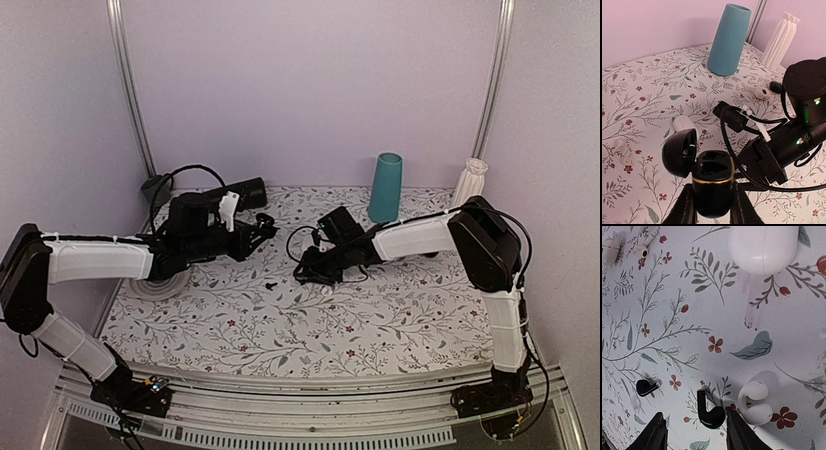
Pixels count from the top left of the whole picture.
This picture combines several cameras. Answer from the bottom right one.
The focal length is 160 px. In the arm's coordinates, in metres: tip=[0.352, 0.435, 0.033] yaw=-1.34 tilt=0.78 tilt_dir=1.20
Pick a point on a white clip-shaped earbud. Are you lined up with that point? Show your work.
White clip-shaped earbud: pixel (758, 414)
Going straight down, the gripper lands at: (708, 410)
Gap right in the picture ≈ 0.037 m
Gap up in the picture ≈ 0.007 m, ignoring height (the point only appears below the landing spot because of the viewpoint)
Picture right, in the arm's axes = (cos(yaw), sin(yaw)) = (cos(-1.34), sin(-1.34)) = (0.229, -0.973)
Picture up, in the arm's axes = (-sin(yaw), cos(yaw)) = (0.973, 0.229)
Move = gap right × picture right + gap up × picture up = 0.037 × (0.229, -0.973) + 0.007 × (0.973, 0.229) = (0.015, -0.034) m
Target = tip + move = (0.352, 0.435) + (0.015, -0.034) = (0.367, 0.401) m
Distance to move = √(0.015² + (-0.034)²) = 0.037 m
Lined up (within 0.02 m)? 0.037 ≥ 0.02, so no
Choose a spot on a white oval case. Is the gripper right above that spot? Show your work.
White oval case: pixel (763, 247)
Going straight down, the gripper lands at: (708, 410)
Gap right in the picture ≈ 0.043 m
Gap up in the picture ≈ 0.097 m
Picture right, in the arm's axes = (cos(yaw), sin(yaw)) = (cos(-1.34), sin(-1.34)) = (0.229, -0.973)
Picture up, in the arm's axes = (-sin(yaw), cos(yaw)) = (0.973, 0.229)
Move = gap right × picture right + gap up × picture up = 0.043 × (0.229, -0.973) + 0.097 × (0.973, 0.229) = (0.104, -0.020) m
Target = tip + move = (0.352, 0.435) + (0.104, -0.020) = (0.456, 0.415) m
Distance to move = √(0.104² + (-0.020)²) = 0.106 m
Lined up (within 0.02 m)? 0.106 ≥ 0.02, so no
